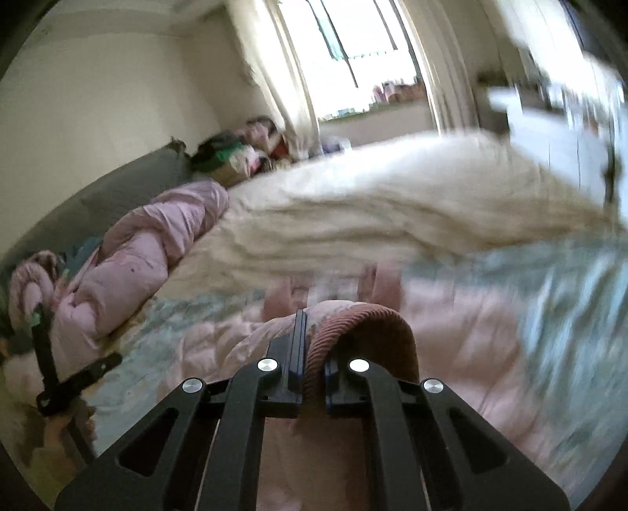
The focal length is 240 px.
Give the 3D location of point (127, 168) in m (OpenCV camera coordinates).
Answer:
(-1.351, -0.656, 1.285)

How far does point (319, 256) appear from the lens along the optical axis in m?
0.578

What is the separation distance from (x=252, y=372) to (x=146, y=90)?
104.23 inches

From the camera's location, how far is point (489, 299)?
283 mm

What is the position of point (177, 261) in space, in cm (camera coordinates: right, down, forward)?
(-56.9, 1.6, 90.1)

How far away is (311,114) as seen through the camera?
6.946 feet

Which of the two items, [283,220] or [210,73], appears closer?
[283,220]

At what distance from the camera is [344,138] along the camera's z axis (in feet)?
7.703

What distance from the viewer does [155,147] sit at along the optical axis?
1646mm

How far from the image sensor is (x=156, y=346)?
50.2 cm

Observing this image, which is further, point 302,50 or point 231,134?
point 302,50

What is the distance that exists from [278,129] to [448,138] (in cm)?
170.4

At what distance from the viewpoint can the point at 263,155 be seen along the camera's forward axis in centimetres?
191.7

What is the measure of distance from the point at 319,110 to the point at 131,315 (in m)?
2.764

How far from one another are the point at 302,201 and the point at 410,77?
2.223m

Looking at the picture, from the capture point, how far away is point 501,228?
40.5 centimetres

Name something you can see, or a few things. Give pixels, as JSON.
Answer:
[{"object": "ribbed cuff", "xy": [365, 330]}]
